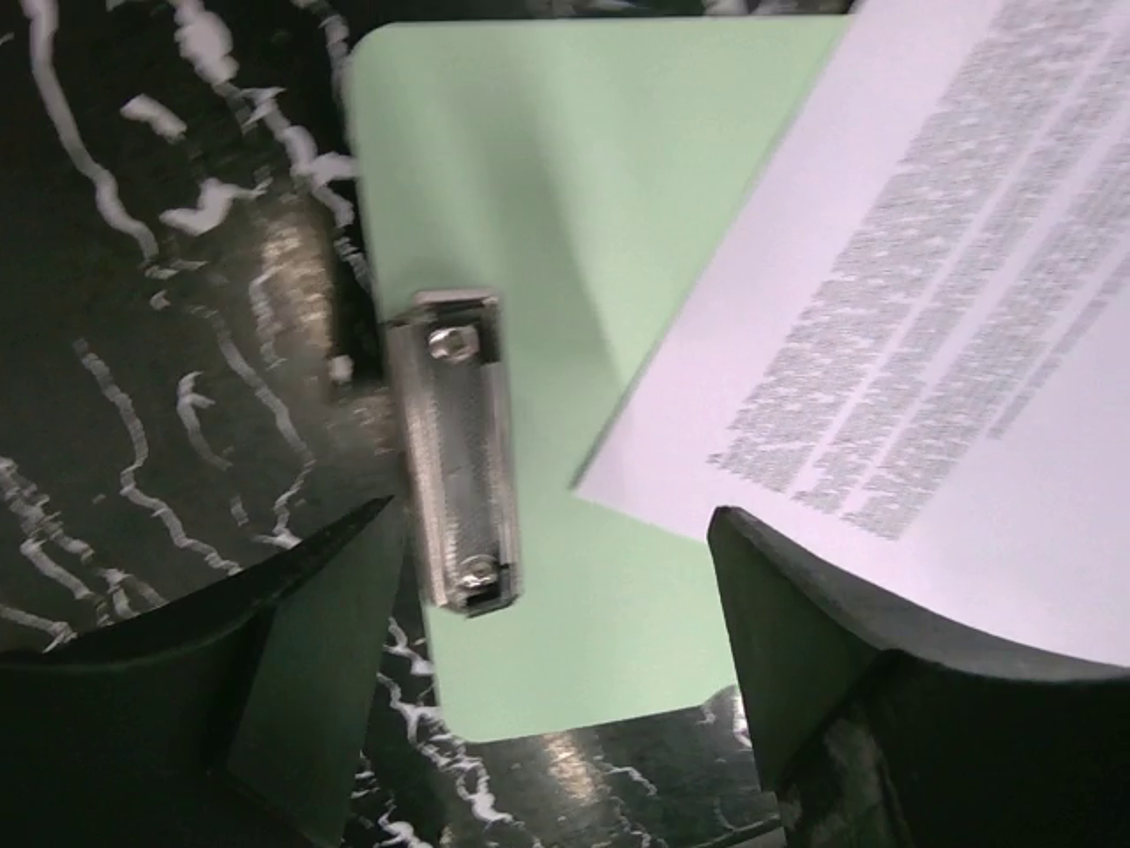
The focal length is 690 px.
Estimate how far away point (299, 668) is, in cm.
9.3
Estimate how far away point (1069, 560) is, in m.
0.256
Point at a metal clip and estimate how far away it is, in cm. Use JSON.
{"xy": [458, 451], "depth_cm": 19.1}
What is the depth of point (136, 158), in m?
0.150
